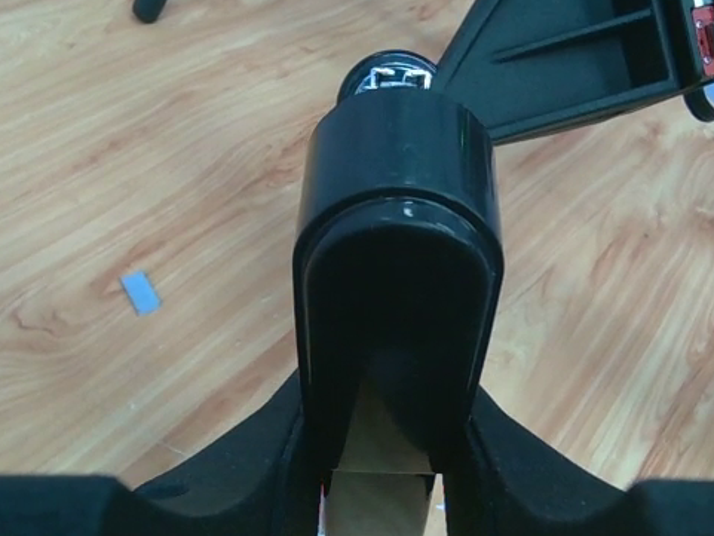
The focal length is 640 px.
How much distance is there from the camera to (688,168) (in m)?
0.542

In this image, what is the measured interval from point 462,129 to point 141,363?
284 millimetres

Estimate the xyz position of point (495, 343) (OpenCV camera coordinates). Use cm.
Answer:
(8.7, 4.7, 39.6)

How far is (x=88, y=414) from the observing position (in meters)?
0.319

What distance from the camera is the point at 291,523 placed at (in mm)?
87

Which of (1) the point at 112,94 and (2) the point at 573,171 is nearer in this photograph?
(1) the point at 112,94

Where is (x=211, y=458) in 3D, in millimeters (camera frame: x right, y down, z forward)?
(-20, 26, 88)

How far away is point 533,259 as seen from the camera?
1.455 feet

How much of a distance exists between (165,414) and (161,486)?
26.8 centimetres

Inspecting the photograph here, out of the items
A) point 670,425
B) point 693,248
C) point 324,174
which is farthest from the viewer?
point 693,248

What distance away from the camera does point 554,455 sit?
88 mm

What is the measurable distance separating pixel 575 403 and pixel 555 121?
0.246 m

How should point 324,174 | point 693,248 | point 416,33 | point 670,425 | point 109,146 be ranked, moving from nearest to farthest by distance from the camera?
point 324,174 < point 670,425 < point 109,146 < point 693,248 < point 416,33

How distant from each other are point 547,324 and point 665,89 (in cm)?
24.9

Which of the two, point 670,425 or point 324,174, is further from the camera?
point 670,425

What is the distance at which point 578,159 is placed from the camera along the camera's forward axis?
515 millimetres

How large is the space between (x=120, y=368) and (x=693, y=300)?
38.9 cm

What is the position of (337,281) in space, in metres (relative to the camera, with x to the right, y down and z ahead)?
(-0.003, 0.002, 0.089)

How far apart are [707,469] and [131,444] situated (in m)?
0.334

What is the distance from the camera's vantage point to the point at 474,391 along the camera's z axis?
0.104 meters

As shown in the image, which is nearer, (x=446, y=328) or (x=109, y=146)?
(x=446, y=328)

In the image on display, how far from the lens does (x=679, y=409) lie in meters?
0.399

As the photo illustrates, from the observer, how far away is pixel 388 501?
12.6 centimetres
